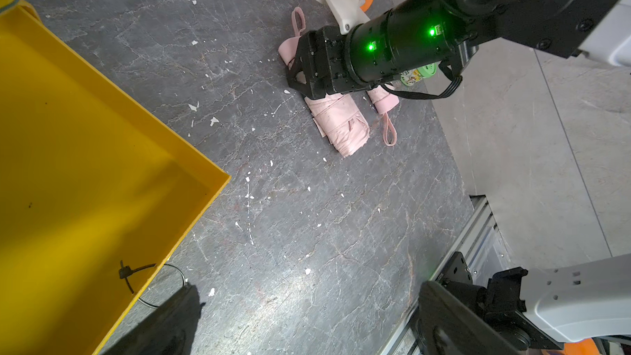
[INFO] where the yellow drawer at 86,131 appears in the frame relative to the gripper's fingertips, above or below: above
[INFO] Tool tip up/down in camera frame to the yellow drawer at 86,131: up
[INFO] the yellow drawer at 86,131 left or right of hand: left
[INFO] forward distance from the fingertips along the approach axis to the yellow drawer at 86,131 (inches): 5.0
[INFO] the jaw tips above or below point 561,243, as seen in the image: below
